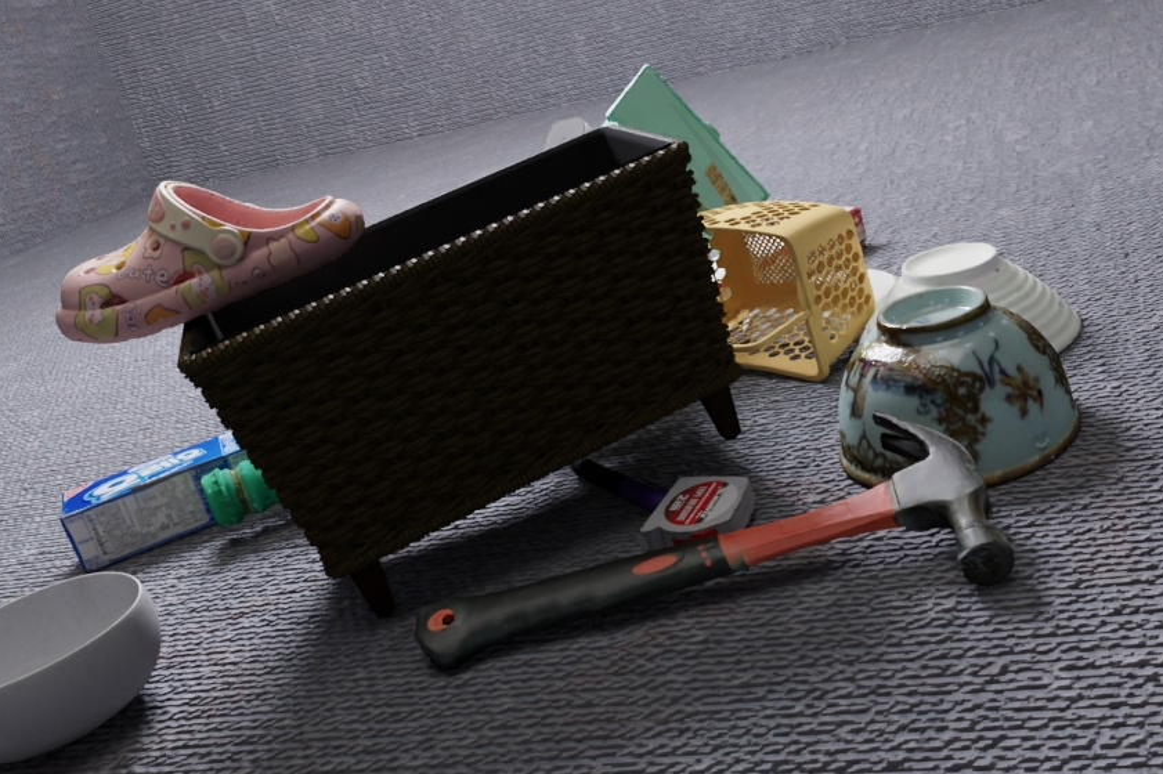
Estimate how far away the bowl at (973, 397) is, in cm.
82.0
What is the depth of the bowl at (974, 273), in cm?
98.1
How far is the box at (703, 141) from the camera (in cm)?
115.5
